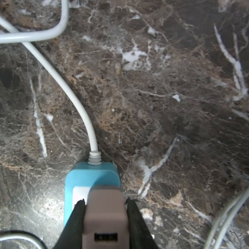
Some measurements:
So how far away from us is the adapter at column 105, row 217 in this picture (centimetres)? Answer in JSON. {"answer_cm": 7.6}
